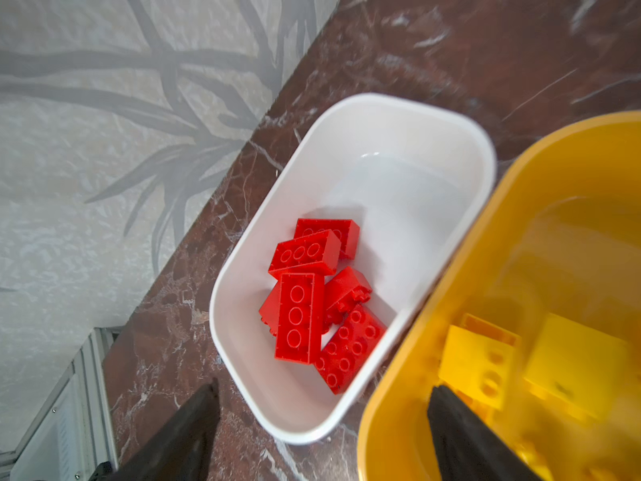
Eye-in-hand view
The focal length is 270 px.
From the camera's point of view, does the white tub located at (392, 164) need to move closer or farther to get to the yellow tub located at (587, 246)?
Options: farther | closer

closer

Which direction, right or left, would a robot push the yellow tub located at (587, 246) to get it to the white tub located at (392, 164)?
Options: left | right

left

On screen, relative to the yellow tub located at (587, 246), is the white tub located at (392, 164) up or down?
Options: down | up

up

